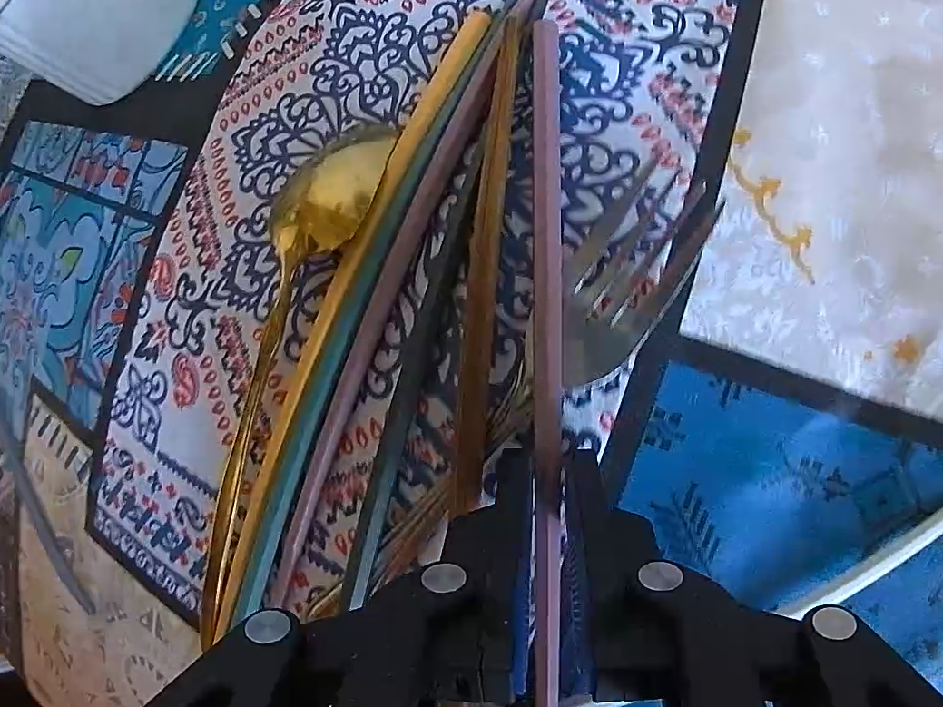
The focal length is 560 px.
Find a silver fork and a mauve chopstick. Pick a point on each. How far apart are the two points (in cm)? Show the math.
Silver fork: pixel (607, 318), depth ≈ 12.8 cm
Mauve chopstick: pixel (546, 35), depth ≈ 13.7 cm
Difference in the image plane ≈ 7.8 cm
Depth difference = 13.7 - 12.8 = 0.9 cm
Distance = √(difference in the image plane² + depth difference²) = √(7.8² + 0.9²) = 7.9 cm
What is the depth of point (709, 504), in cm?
12.0
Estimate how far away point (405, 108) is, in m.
0.151
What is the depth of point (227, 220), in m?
0.158
